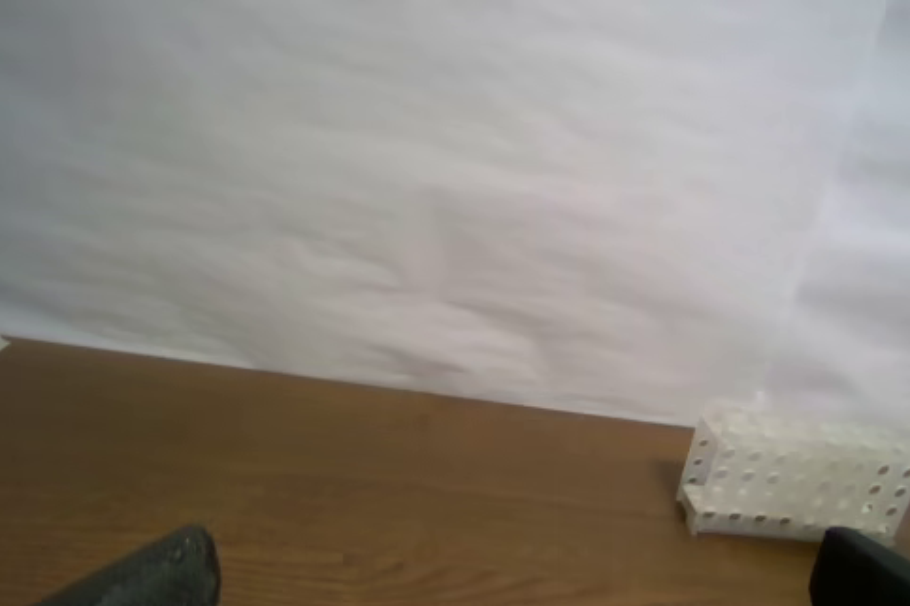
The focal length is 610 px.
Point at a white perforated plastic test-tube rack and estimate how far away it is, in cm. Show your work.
Position in the image: (790, 478)
Edge pixels: (687, 465), (908, 501)
Apparent size = sqrt((908 - 687)^2 + (501 - 465)^2) = 224 px
Real size: about 18.5 cm
Distance = focal length * real size / apparent size = 610 * 18.5 / 224 = 50.4 cm
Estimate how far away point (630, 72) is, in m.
0.541
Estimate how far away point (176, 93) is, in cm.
55.4
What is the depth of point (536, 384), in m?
0.671
